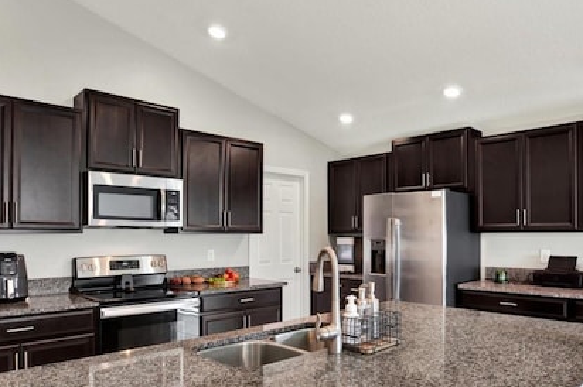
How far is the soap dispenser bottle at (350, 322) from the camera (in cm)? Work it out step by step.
Edges: (351, 294), (351, 343)
Actual span ≈ 18.7 cm
Span in pixels = 343 - 294 = 49 px
Focal length ≈ 440 px
Distance = focal length · actual span / span in pixels = 440 · 18.7 / 49 = 167.9 cm
